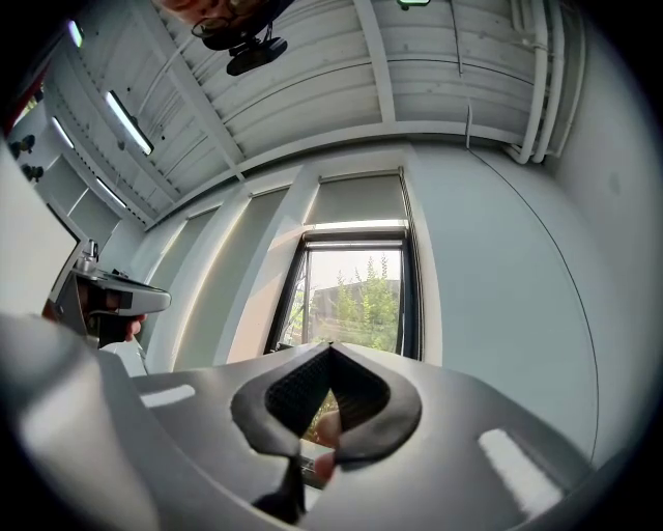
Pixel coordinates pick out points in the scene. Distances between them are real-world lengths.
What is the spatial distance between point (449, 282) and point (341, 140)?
1.382 m

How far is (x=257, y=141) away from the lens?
1.407 m

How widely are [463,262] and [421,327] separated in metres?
0.321

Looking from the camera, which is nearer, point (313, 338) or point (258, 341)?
point (258, 341)

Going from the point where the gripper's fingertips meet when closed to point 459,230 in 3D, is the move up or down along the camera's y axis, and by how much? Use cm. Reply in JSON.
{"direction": "up", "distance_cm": 19.8}

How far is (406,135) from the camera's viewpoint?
44.26 inches

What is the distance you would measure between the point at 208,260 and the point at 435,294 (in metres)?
1.697

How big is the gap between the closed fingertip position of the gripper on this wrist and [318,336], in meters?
1.087

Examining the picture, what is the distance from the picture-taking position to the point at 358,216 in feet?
3.432

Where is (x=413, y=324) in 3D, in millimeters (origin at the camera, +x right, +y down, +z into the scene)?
(384, 271, 651)

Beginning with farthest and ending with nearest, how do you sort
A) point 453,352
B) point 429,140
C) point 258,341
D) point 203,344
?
point 429,140 → point 203,344 → point 258,341 → point 453,352

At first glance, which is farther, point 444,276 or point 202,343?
point 202,343

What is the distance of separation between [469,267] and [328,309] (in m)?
0.873

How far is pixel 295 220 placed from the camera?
1.047 meters

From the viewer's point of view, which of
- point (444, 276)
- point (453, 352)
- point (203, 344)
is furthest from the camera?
point (203, 344)

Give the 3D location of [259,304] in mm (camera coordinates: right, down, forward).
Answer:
(-352, 194, 730)

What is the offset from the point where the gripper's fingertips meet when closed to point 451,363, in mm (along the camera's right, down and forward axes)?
(350, 227, 233)

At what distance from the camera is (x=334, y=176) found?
4.435ft

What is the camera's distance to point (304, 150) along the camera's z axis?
1437 mm

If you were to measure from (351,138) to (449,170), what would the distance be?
0.832m

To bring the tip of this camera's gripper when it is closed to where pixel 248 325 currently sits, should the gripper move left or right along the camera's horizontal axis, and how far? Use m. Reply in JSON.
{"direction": "left", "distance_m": 0.373}

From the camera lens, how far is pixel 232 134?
1338 millimetres

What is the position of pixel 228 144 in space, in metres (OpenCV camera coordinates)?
(-1.170, -1.383, 1.352)

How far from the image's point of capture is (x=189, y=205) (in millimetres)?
2222

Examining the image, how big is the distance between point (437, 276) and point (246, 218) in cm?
169.0

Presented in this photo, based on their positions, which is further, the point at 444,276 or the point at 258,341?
the point at 258,341

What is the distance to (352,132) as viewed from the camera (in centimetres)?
108.8
